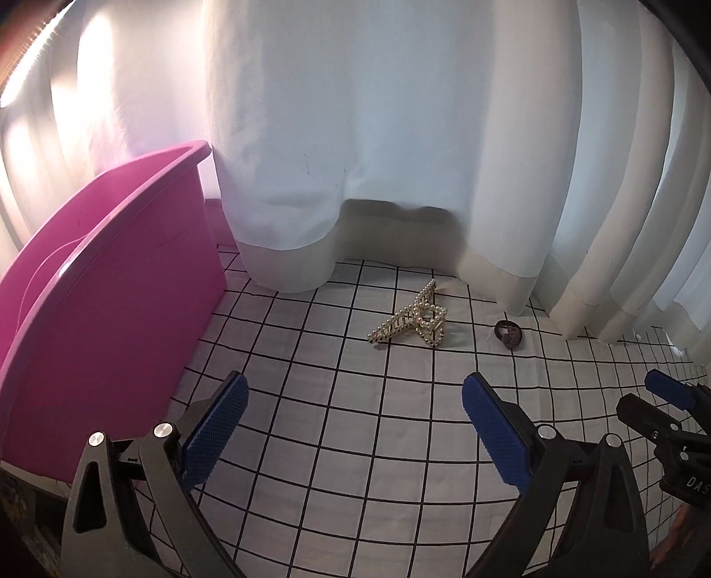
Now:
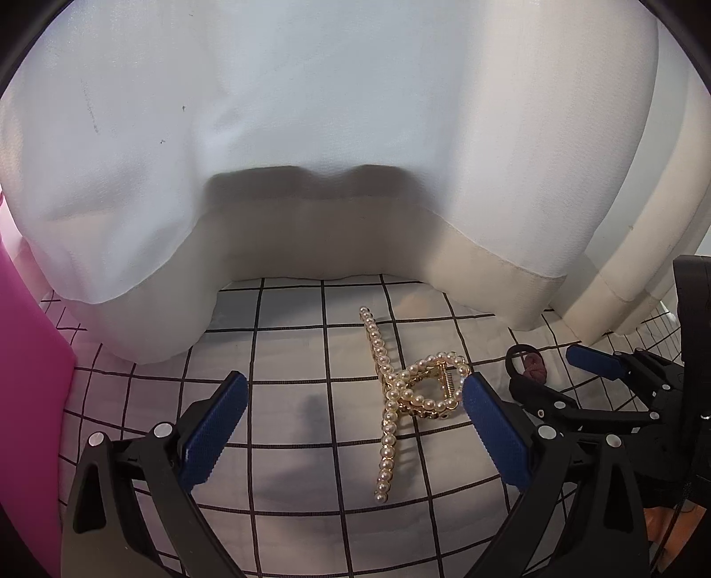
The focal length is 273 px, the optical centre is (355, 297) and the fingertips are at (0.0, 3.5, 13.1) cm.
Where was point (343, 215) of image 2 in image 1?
[413, 231]
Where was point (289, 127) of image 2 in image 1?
[389, 182]
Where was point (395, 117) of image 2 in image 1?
[443, 182]
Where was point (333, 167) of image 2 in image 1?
[410, 205]
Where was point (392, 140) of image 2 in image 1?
[441, 193]
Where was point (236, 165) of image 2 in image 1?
[359, 196]
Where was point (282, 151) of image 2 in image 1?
[384, 193]
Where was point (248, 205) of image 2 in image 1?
[363, 218]
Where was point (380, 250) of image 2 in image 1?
[431, 254]
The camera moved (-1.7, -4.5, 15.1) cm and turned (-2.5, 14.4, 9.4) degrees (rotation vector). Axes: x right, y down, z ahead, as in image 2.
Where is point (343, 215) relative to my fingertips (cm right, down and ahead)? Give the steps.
Match in image 1: (413, 231)
Lens distortion: too large to triangulate
Estimated depth ≈ 17.6 cm
Right of the camera = (x − centre x) × depth / focal length = (343 − 355) × 17.6 / 273 = -0.8 cm
Down from the camera = (y − centre y) × depth / focal length = (215 − 297) × 17.6 / 273 = -5.3 cm
From the fingertips = (right, down, depth) − fingertips = (-0.8, -5.3, 17.6) − (0.0, 3.5, 13.1) = (-0.8, -8.8, 4.5) cm
Between the fingers? no
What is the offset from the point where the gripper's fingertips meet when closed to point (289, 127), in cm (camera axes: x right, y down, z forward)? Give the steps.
Match in image 1: (389, 182)
Lens distortion: too large to triangulate
Estimated depth ≈ 13.3 cm
Right of the camera ≈ -3.8 cm
Down from the camera ≈ -9.8 cm
From the fingertips = (right, down, depth) − fingertips = (-3.8, -9.8, 13.3) − (0.0, 3.5, 13.1) = (-3.8, -13.3, 0.2) cm
Between the fingers? no
